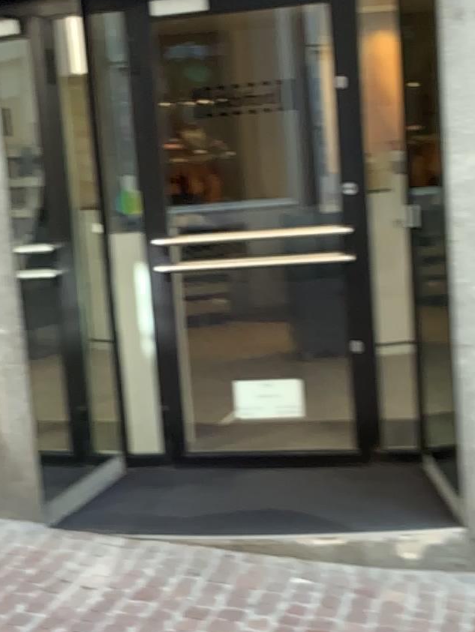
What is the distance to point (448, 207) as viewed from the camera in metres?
4.40

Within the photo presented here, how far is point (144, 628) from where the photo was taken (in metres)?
3.91

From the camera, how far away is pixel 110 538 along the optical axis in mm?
4633

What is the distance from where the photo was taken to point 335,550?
14.8 feet
